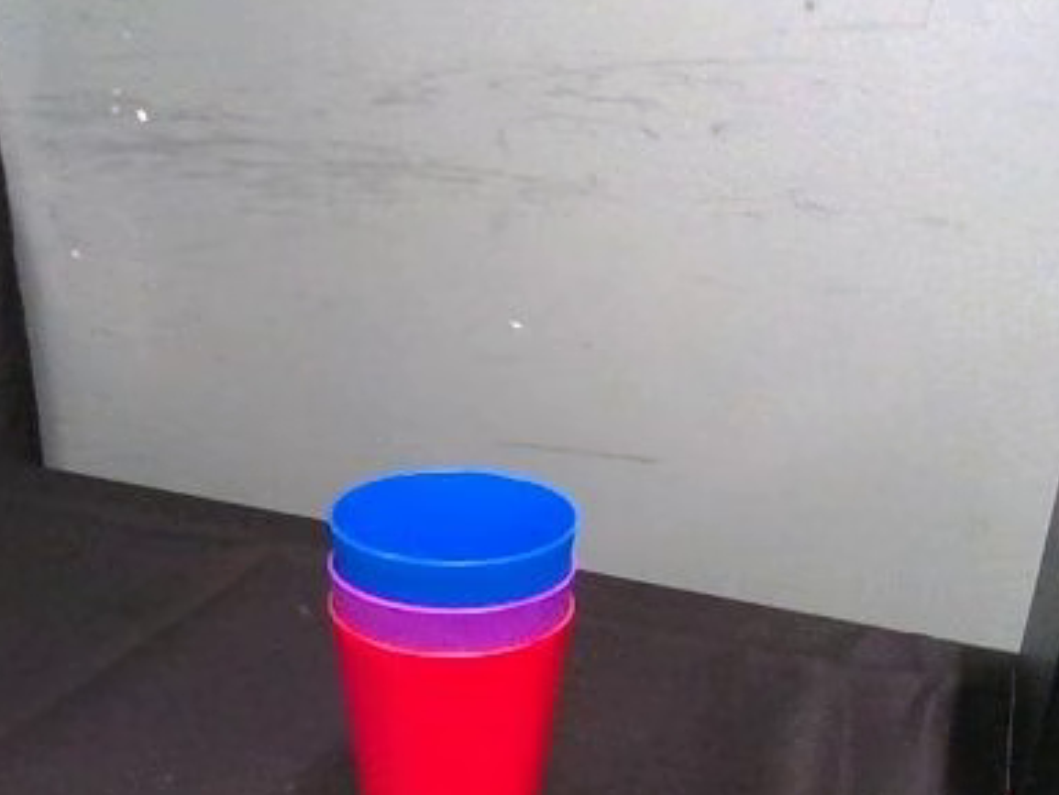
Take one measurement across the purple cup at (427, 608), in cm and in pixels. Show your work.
Actual size ≈ 5.7 cm
Edge pixels: (334, 603), (565, 616)
Size in the image = √((565 − 334)² + (616 − 603)²) = 231 px
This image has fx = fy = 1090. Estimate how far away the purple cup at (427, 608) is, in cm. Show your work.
Depth = focal length × actual size ÷ size in the image = 1090 × 5.7 ÷ 231 = 26.9 cm
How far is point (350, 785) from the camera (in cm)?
34.5
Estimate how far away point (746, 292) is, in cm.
69.9
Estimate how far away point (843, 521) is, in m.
0.724
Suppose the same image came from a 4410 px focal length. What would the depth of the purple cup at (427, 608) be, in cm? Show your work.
Depth = focal length × actual size ÷ size in the image = 4410 × 5.7 ÷ 231 = 108.8 cm
